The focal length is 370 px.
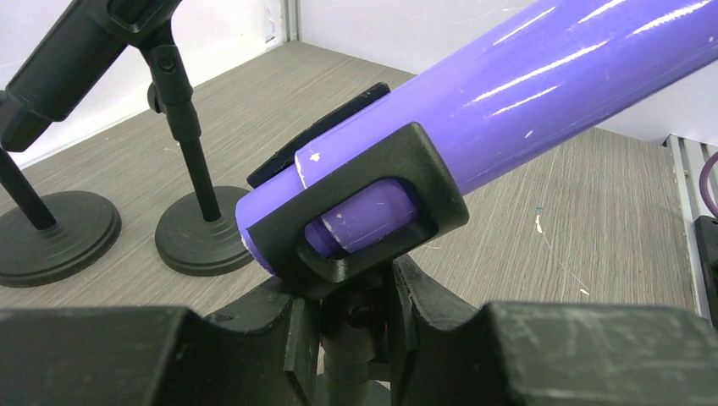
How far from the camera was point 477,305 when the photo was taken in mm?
329

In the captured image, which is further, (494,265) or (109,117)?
(109,117)

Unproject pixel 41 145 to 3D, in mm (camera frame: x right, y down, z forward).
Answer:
(-397, -74, 452)

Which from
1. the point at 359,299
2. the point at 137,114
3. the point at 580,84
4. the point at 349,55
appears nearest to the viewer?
the point at 580,84

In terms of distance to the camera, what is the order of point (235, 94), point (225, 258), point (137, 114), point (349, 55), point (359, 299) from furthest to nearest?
point (349, 55)
point (235, 94)
point (137, 114)
point (225, 258)
point (359, 299)

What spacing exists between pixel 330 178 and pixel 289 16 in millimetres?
790

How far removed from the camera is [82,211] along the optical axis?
14.05 inches

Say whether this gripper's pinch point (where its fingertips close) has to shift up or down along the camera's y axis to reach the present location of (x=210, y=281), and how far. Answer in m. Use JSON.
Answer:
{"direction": "down", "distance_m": 0.051}

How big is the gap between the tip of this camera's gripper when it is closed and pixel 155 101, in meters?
0.228

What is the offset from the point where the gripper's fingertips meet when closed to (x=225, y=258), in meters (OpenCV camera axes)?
(-0.119, 0.031, 0.184)

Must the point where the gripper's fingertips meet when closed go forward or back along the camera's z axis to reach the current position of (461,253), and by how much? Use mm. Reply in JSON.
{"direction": "forward", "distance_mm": 222}

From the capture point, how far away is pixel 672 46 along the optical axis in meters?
0.072

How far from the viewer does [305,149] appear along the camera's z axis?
3.45 inches

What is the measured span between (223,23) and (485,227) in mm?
570

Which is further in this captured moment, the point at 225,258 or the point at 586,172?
the point at 586,172

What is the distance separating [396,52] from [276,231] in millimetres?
693

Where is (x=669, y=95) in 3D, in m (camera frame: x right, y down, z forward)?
(0.466, -0.165, 0.542)

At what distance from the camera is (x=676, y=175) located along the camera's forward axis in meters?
0.497

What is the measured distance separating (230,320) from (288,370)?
0.015 meters

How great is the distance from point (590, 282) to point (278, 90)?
507 mm

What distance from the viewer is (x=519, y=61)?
7.6cm

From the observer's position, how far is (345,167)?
77mm

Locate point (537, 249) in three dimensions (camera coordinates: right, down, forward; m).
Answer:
(0.187, 0.047, 0.382)

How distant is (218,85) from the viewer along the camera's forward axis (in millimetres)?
601

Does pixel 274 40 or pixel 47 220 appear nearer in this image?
pixel 47 220

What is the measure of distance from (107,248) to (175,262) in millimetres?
77

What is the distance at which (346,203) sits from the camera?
82 mm
